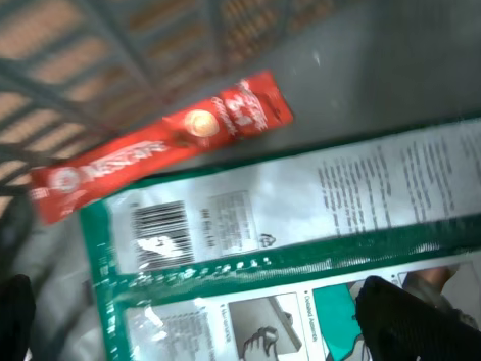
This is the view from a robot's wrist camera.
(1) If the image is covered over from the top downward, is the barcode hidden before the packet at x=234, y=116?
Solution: No.
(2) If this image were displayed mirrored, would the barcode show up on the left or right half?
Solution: Right.
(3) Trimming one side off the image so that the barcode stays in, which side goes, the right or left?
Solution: Right.
